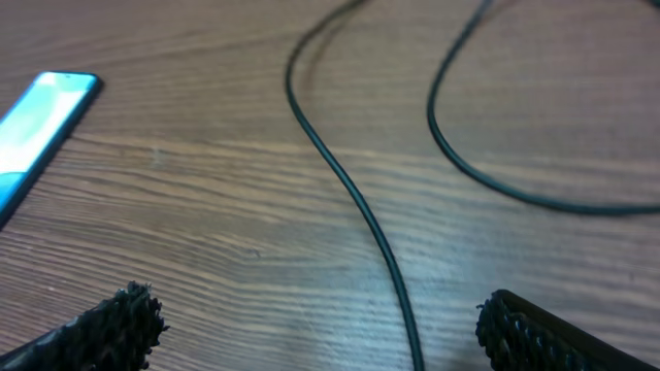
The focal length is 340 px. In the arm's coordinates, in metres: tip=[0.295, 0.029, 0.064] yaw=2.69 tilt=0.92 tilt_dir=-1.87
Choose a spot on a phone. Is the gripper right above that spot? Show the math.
Phone: pixel (42, 117)
Where the gripper would land: (356, 326)
Error right in the picture ≈ -0.261 m
Error up in the picture ≈ 0.163 m
Picture right, in the arm's axes = (cos(yaw), sin(yaw)) = (cos(2.69), sin(2.69)) = (-0.900, 0.436)
Picture up, in the arm's axes = (-sin(yaw), cos(yaw)) = (-0.436, -0.900)
Move = error right · picture right + error up · picture up = -0.261 · (-0.900, 0.436) + 0.163 · (-0.436, -0.900) = (0.164, -0.260) m
New position = tip + move = (0.295, 0.029) + (0.164, -0.260) = (0.459, -0.231) m
Distance to move = √(0.164² + (-0.260)²) = 0.307 m
Lined up (within 0.02 m)? 0.307 ≥ 0.02, so no
